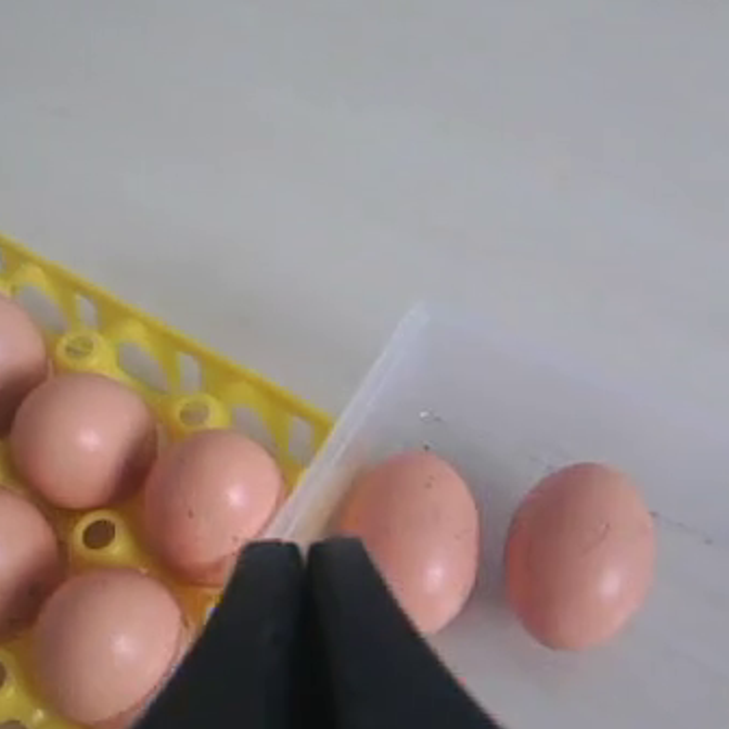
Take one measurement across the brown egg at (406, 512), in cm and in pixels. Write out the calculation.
Actual size ≈ 4.6 cm
Edges: (371, 469), (470, 590)
Size in pixels = √((470 - 371)² + (590 - 469)²) = 156 px
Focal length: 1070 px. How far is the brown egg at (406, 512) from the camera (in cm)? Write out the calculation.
Depth = focal length × actual size / size in pixels = 1070 × 4.6 / 156 = 31.6 cm
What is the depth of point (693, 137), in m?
0.444
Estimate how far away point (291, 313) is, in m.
0.409
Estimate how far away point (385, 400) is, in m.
0.340
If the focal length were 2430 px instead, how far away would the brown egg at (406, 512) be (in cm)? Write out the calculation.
Depth = focal length × actual size / size in pixels = 2430 × 4.6 / 156 = 71.7 cm
